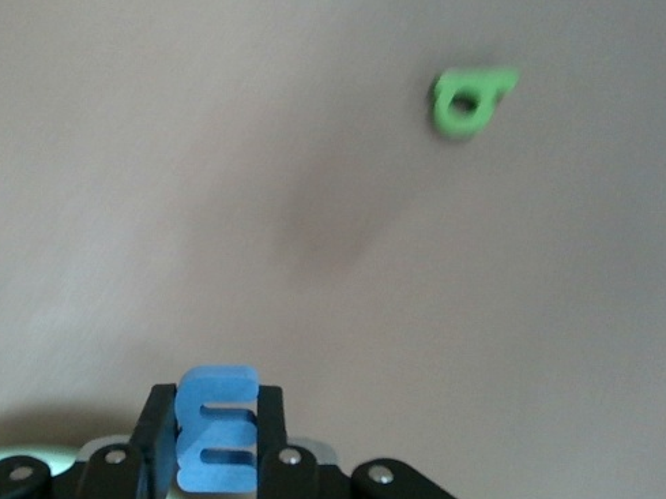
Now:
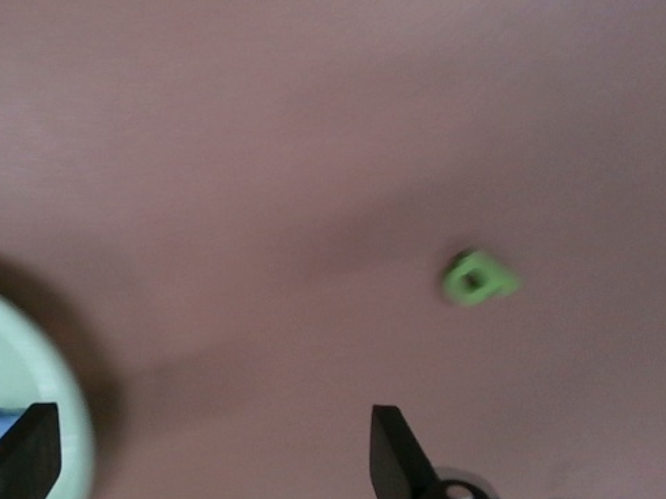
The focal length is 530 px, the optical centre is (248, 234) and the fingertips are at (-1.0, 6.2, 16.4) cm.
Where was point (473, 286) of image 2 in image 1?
[471, 107]
